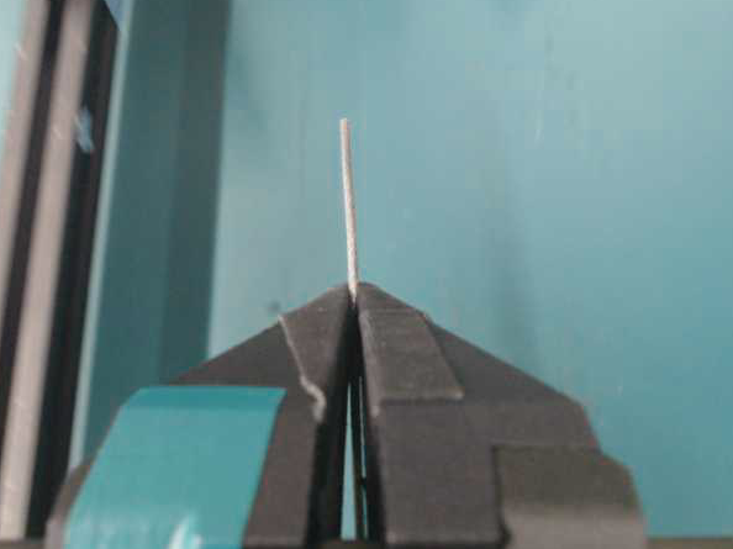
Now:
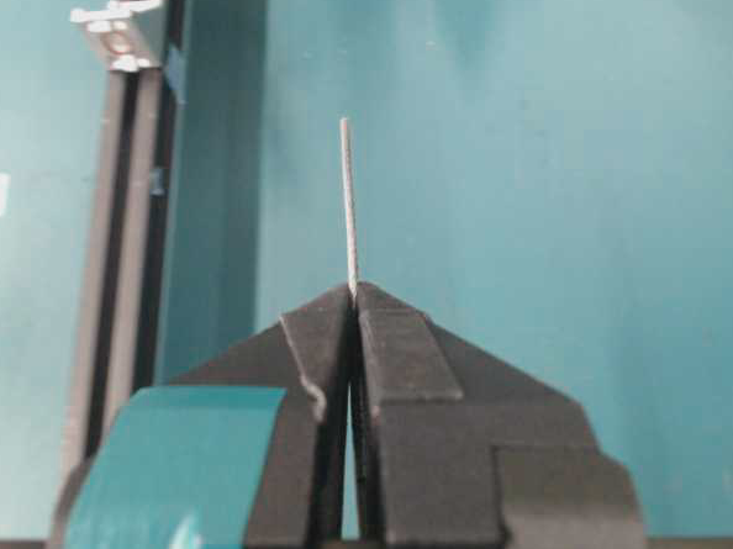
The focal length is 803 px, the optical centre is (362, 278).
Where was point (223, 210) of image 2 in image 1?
[175, 171]
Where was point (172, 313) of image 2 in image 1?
[107, 300]
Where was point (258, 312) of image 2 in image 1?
[215, 301]
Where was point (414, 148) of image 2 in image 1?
[413, 100]
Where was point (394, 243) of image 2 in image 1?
[386, 219]
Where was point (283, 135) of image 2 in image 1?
[251, 79]
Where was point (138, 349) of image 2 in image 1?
[56, 352]
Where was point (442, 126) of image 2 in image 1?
[449, 74]
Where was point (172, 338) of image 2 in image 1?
[107, 331]
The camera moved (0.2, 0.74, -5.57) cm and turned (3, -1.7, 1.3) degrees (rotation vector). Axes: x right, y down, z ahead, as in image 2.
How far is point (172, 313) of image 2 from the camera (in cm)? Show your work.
In image 1: (107, 300)
Lens distortion: small
Corrected for the turn = (107, 300) rotated by (-3, 1.7, -1.3) degrees = (133, 347)
Parallax in x = 133 − 172 = -39 px
Pixels from centre = 133 − 362 = -229 px
Depth = (focal length × move right − pixels from centre × move ahead) / parallax = (803 × 0.2 − (-229) × (-5.57)) / (-39) = (160.6 − 1275.53) / (-39) = -1114.93 / (-39) = 28.6 cm
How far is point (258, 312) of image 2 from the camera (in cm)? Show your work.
In image 1: (215, 301)
Lens distortion: small
Corrected for the turn = (215, 301) rotated by (-3, 1.7, -1.3) degrees = (240, 346)
Parallax in y = 346 − 312 = 34 px
Pixels from centre = 346 − 278 = 68 px
Depth = (focal length × move down − pixels from centre × move ahead) / parallax = (803 × 0.74 − 68 × (-5.57)) / 34 = (594.22 − (-378.76)) / 34 = 972.98 / 34 = 28.6 cm
